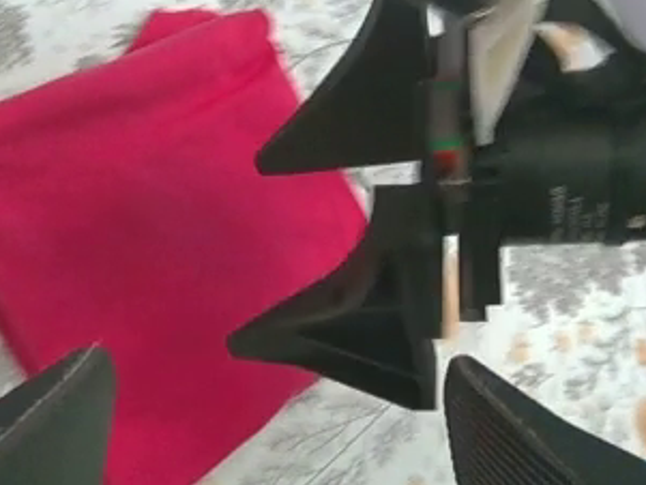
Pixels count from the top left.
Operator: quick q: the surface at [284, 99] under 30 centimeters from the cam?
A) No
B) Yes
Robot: A) No
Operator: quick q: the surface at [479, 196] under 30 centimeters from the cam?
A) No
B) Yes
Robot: B) Yes
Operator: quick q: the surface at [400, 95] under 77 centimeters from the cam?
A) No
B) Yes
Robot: B) Yes
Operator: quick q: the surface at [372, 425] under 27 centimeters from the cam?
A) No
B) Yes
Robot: A) No
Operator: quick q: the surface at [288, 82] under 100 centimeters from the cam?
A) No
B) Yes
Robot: B) Yes
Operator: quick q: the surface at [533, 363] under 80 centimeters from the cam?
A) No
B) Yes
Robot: B) Yes
